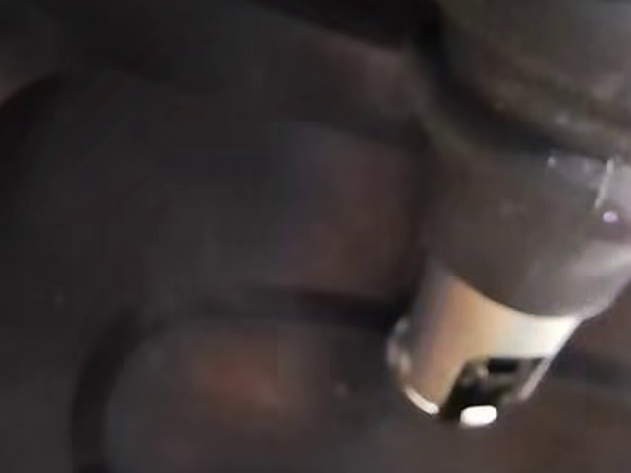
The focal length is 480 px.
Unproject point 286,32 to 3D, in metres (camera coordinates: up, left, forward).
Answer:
(0.043, 0.006, 0.102)

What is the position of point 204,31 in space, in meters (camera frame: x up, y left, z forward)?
(0.044, 0.023, 0.107)

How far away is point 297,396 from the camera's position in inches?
4.13

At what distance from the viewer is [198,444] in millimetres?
105

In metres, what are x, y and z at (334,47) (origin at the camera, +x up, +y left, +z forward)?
(0.039, -0.004, 0.100)

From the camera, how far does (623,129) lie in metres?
0.044

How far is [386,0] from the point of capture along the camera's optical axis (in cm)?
8.8

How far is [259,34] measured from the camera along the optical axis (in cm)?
10.4

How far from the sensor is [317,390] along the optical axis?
0.344ft

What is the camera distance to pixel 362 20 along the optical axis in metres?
0.094

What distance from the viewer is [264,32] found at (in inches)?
4.07

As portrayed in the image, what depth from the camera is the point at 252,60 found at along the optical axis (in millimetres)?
107
